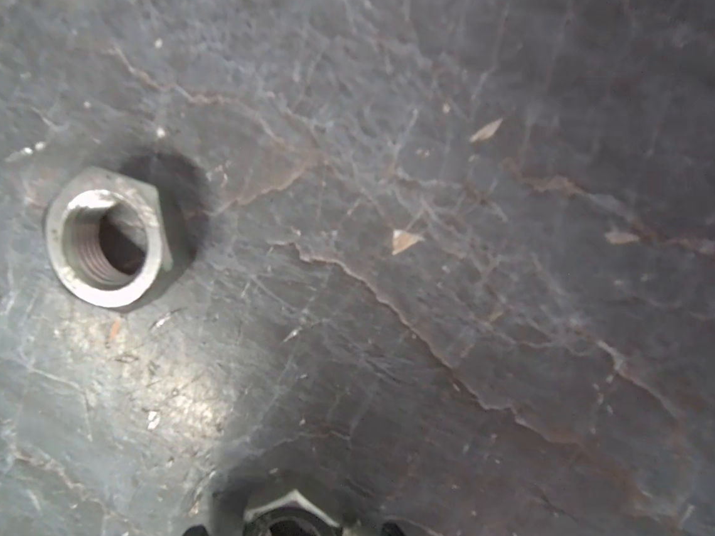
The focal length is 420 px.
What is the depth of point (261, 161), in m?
0.086
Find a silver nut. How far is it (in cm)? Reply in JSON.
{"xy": [114, 239], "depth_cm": 9.1}
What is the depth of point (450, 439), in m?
0.094
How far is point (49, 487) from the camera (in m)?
0.105
